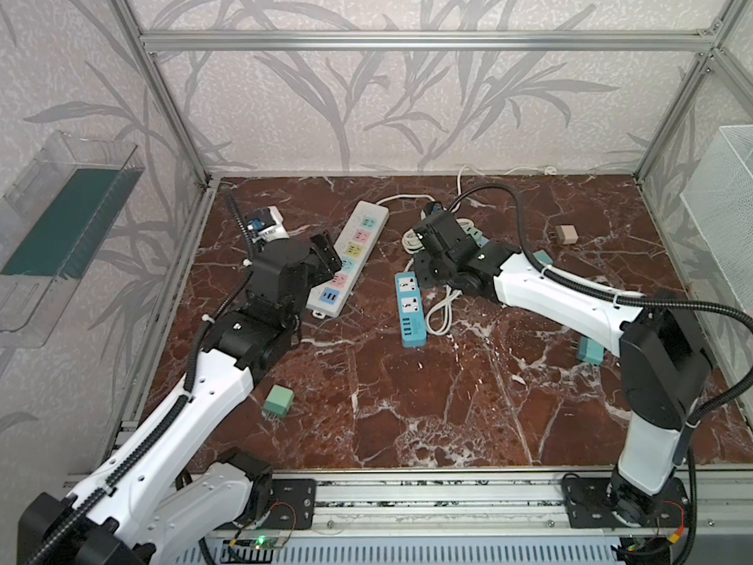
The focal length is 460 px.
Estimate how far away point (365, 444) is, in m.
0.823
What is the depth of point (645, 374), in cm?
47.8
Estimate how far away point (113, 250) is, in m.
0.924
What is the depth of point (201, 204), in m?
1.236
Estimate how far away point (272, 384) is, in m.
0.890
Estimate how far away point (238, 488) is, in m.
0.621
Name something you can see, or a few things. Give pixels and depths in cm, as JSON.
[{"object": "green adapter", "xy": [279, 401], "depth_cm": 84.7}, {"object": "pink adapter", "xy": [567, 235], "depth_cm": 109.7}, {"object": "aluminium front rail", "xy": [300, 506], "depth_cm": 74.9}]
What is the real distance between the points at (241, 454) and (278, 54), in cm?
78.6
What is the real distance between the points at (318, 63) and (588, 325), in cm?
79.9
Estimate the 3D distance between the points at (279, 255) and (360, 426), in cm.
43.4
